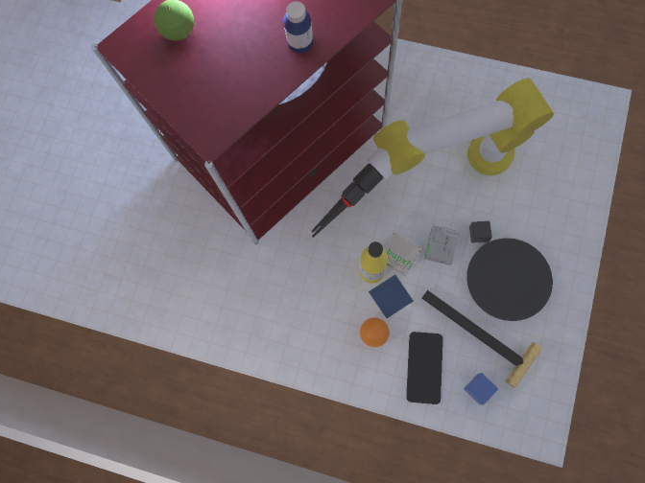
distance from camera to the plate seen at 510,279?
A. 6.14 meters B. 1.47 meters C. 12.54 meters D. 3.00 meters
B.
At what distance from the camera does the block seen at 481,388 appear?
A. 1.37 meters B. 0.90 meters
A.
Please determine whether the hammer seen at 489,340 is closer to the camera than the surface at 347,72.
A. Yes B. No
B.
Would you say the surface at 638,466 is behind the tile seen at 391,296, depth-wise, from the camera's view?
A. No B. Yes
B.
